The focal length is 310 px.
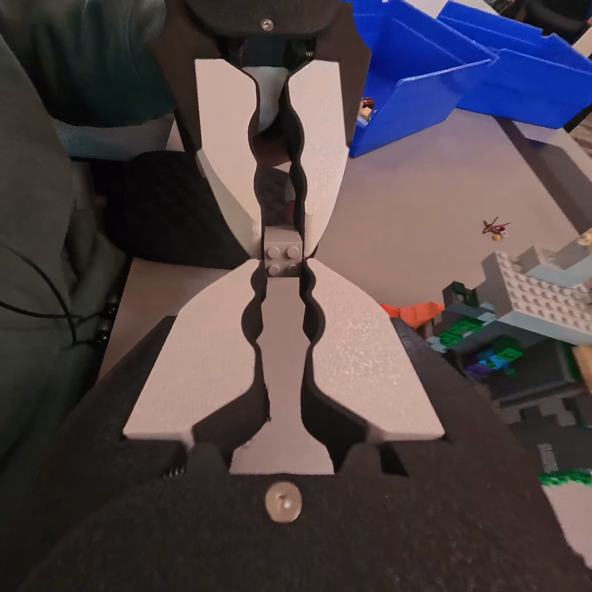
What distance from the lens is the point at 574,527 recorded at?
22.9 centimetres

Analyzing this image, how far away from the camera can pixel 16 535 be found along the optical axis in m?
0.049

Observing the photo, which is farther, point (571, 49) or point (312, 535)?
point (571, 49)

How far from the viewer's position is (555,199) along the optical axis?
1.602ft

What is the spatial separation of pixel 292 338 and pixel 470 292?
0.424 feet

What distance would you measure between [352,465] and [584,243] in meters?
0.208

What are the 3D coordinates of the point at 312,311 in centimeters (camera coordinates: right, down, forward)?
(0.5, 0.5, 10.0)

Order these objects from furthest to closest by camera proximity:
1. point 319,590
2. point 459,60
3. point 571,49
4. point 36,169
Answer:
point 571,49, point 459,60, point 36,169, point 319,590

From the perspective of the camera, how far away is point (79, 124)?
28.2 centimetres

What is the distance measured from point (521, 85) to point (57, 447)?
778 millimetres

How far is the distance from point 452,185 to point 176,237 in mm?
378

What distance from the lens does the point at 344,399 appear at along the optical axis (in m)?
0.071

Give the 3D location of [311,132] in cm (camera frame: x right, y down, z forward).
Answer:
(0.6, -7.5, 14.0)

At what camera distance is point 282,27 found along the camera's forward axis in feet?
0.442

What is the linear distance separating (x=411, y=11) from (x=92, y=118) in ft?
1.735

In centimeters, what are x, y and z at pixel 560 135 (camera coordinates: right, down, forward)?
(54.4, -33.4, 65.2)

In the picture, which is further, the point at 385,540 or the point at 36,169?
the point at 36,169

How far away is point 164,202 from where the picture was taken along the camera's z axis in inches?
9.92

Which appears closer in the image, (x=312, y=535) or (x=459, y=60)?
(x=312, y=535)

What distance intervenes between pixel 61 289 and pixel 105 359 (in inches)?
2.08

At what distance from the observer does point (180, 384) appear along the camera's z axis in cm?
7.3

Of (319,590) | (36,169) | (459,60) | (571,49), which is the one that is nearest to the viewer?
(319,590)

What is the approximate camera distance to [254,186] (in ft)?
0.446
